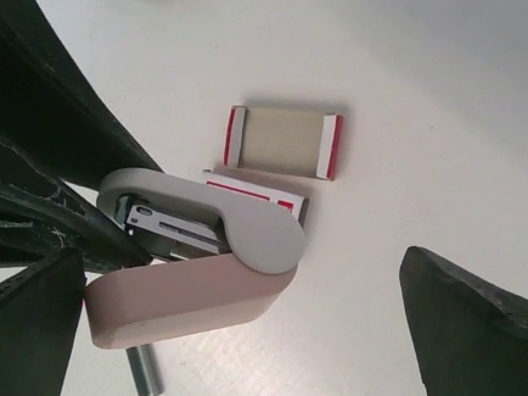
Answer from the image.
Estimate how far from the lens the stapler at (x=228, y=239) is.
Options: 0.30 m | 0.08 m | 0.16 m | 0.05 m

0.16 m

